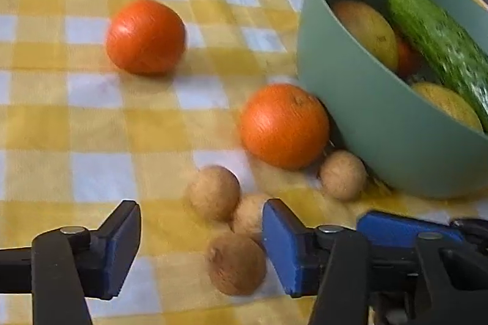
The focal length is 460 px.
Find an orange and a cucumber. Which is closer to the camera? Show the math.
Orange: pixel (282, 122), depth ≈ 22.6 cm
Cucumber: pixel (445, 45), depth ≈ 26.7 cm
Compare the depths: 22.6 < 26.7
Answer: orange
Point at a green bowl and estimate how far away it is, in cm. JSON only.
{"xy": [411, 145], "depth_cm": 20.6}
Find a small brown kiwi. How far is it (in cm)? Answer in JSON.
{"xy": [235, 260], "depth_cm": 17.5}
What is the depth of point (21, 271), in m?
0.090
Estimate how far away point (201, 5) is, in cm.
33.9
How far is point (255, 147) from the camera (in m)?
0.234
